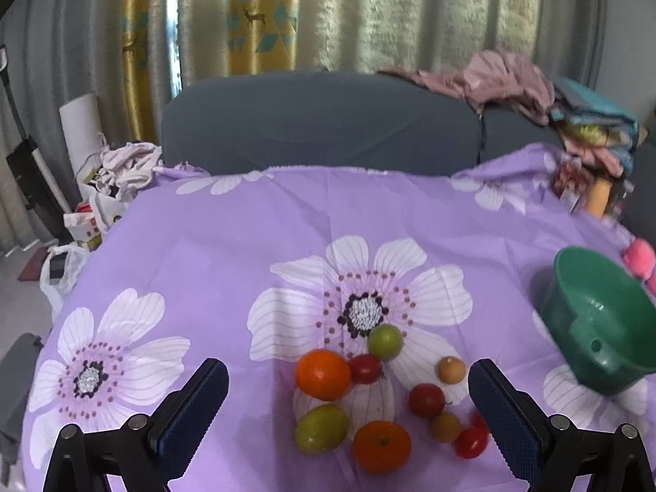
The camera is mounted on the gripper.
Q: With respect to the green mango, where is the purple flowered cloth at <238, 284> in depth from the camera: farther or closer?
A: farther
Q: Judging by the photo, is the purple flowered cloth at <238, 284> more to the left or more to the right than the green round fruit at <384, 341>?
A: left
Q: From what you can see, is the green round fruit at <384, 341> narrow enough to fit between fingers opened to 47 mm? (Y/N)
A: Y
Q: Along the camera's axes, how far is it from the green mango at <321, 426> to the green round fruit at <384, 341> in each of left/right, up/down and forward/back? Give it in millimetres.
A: 50 to the right, 51 up, 57 forward
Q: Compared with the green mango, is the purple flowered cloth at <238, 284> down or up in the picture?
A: up
